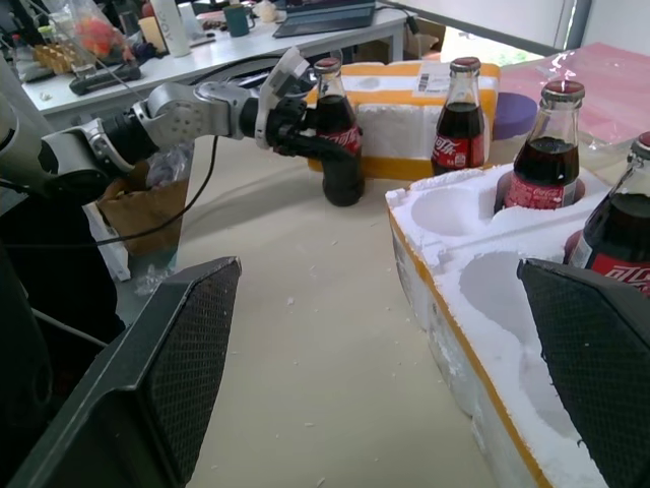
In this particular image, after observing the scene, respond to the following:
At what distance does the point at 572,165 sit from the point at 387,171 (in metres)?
0.257

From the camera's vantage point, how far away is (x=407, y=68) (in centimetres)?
56.2

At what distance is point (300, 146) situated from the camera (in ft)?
1.535

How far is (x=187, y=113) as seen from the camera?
462 mm

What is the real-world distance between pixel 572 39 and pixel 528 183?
95.7cm

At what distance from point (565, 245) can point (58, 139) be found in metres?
0.506

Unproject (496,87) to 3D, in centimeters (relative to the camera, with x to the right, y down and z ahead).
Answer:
(20.9, -18.6, 47.4)

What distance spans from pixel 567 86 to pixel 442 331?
0.644 ft

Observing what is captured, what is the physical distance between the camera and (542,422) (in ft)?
0.644

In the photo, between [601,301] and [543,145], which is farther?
[543,145]

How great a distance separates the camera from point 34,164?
16.52 inches

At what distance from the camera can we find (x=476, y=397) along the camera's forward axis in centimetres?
24.7

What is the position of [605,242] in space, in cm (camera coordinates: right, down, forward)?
(17.4, -0.1, 24.2)

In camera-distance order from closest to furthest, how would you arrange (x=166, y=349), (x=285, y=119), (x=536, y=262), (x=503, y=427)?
(x=166, y=349) → (x=536, y=262) → (x=503, y=427) → (x=285, y=119)

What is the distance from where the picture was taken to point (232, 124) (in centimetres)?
48.6

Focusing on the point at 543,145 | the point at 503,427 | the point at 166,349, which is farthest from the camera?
the point at 543,145

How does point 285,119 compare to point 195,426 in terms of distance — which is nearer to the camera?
point 195,426

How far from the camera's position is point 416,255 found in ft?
0.975

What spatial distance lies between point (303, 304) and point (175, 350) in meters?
0.349

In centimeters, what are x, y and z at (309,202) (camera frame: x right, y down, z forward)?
(-1.6, -5.6, 54.5)

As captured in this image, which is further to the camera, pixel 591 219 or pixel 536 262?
pixel 591 219

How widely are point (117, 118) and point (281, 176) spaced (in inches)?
9.07

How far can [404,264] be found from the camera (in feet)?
1.120
